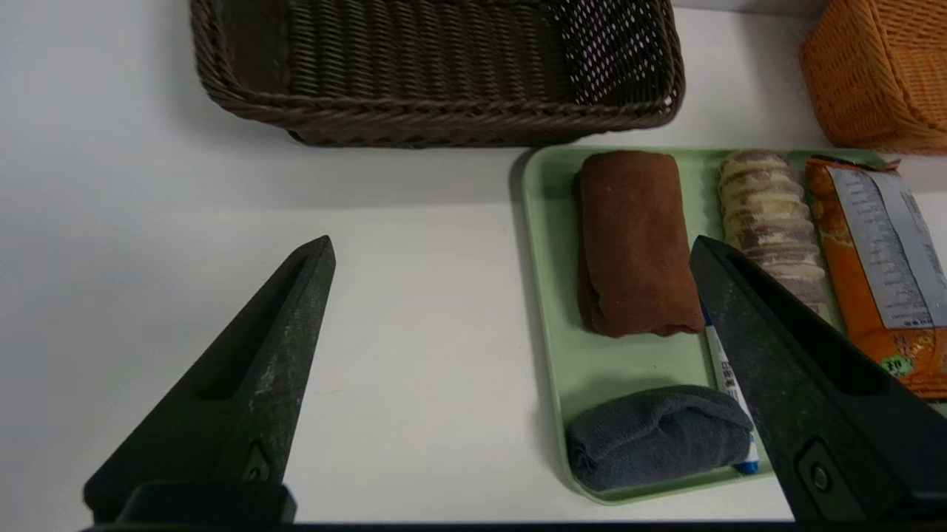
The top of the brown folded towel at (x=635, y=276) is 58 mm above the table.
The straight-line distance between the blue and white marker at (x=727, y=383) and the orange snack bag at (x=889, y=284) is 156 mm.
